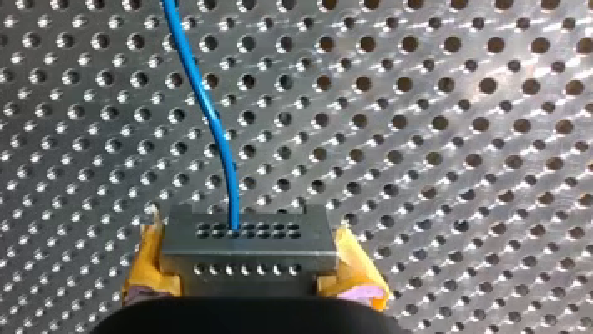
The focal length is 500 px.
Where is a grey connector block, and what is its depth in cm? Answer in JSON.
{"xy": [264, 259], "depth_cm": 12.6}
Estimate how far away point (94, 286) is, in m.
0.34
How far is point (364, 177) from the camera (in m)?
0.28
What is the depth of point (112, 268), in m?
0.34
